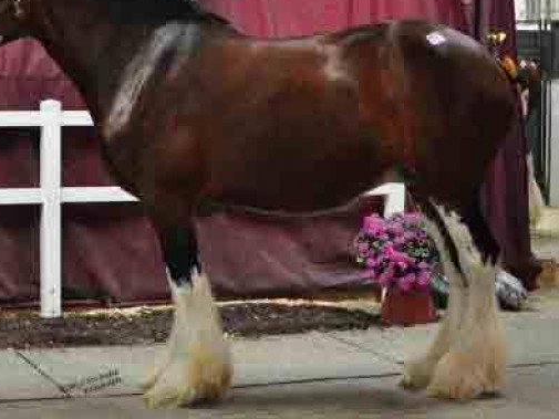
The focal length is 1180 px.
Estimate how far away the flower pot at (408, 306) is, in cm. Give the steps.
Edges: (381, 307), (436, 310)
True size ≈ 29.3 cm
Size in pixels = √((436 - 381)² + (310 - 307)²) = 55 px
Depth = focal length × true size / size in pixels = 1180 × 29.3 / 55 = 628.6 cm
